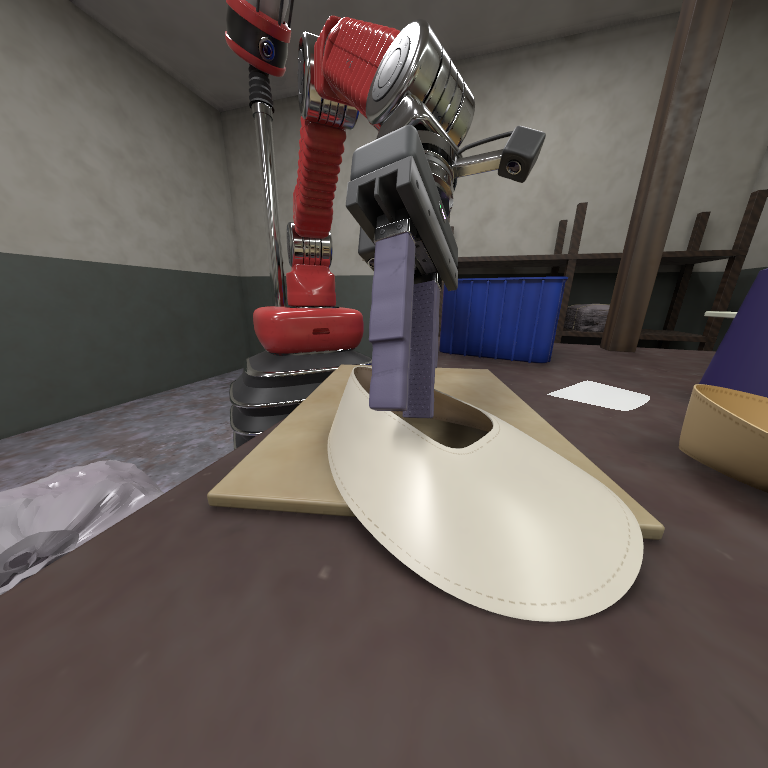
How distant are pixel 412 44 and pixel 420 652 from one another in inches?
15.41

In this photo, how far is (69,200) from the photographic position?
75.54 inches

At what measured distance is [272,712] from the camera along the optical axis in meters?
0.104

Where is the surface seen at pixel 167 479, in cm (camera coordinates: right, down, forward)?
(-106.8, 47.1, 138.0)

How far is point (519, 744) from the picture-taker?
0.097m

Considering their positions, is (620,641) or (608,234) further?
(608,234)

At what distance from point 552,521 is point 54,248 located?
3035 mm

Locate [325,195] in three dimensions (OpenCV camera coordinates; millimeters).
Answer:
(-143, -460, 682)

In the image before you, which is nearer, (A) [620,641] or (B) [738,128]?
(A) [620,641]

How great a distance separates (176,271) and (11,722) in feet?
10.981

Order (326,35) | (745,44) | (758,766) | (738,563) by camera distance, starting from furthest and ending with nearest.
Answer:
(745,44) > (326,35) > (738,563) > (758,766)

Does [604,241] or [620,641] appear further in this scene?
[604,241]

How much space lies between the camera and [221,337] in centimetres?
319.3

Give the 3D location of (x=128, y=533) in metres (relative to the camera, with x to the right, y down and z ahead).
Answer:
(-0.166, 0.097, 0.181)

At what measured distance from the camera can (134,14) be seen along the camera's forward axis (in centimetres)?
191.0

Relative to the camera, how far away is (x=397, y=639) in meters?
0.127

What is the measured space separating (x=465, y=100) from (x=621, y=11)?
3.108 metres

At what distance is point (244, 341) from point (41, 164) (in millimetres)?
1989

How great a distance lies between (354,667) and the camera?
0.117 m

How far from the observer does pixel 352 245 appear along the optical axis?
9.450ft

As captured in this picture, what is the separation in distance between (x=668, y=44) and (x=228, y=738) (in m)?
3.601

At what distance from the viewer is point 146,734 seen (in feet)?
0.323

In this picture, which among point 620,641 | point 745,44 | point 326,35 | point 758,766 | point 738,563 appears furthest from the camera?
point 745,44
